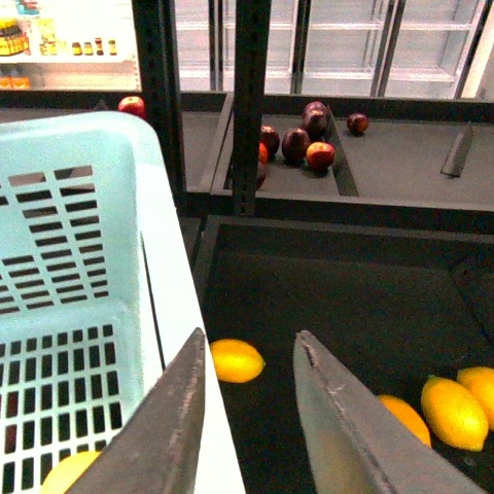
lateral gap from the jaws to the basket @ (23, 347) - Left 0.18 metres
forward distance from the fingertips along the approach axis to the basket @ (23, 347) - 0.20 metres
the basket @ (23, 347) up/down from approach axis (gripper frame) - Down 0.19 metres
